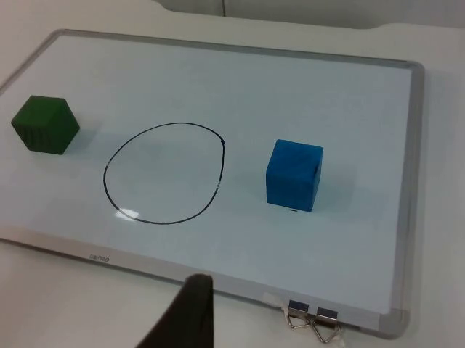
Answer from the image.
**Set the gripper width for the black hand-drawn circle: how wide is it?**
13.9 cm

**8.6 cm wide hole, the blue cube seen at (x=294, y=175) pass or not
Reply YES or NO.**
YES

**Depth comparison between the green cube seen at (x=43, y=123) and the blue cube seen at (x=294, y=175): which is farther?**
the green cube

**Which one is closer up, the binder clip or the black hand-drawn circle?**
the binder clip

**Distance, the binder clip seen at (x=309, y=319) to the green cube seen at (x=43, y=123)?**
36.2 cm

